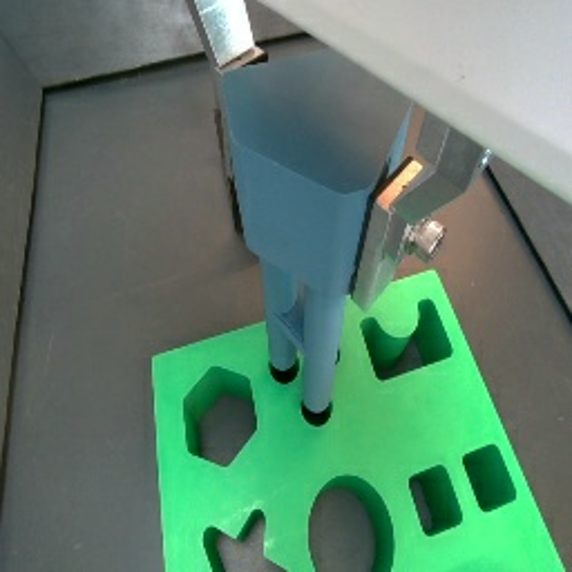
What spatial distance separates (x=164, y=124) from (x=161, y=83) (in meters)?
0.059

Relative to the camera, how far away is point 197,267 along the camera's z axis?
0.345 metres

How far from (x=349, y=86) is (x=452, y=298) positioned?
0.810ft

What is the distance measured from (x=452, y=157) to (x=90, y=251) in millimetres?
351

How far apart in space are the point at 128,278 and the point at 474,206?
0.363m

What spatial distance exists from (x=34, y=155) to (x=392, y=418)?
42.3 cm

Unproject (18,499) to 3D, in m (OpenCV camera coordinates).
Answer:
(-0.199, 0.121, 0.265)

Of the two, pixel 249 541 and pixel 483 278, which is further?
pixel 483 278

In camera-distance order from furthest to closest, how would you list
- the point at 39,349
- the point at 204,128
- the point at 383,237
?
the point at 204,128 → the point at 39,349 → the point at 383,237

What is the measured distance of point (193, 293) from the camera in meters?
0.334

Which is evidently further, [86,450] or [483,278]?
[483,278]

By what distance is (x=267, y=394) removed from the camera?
0.246 m

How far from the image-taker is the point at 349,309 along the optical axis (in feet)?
0.889

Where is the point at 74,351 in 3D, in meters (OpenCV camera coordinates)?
(-0.183, 0.043, 0.311)

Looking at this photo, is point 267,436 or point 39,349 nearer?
point 267,436

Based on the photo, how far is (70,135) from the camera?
41.6cm

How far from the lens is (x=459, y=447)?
232mm

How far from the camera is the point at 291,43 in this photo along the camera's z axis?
0.484m

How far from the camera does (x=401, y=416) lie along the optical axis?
24.0 cm

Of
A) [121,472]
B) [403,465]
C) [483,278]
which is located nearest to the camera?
[403,465]

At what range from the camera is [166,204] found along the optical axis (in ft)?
1.230

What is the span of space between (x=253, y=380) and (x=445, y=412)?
0.442 ft

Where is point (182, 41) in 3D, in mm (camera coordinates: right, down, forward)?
(-127, -243, 455)
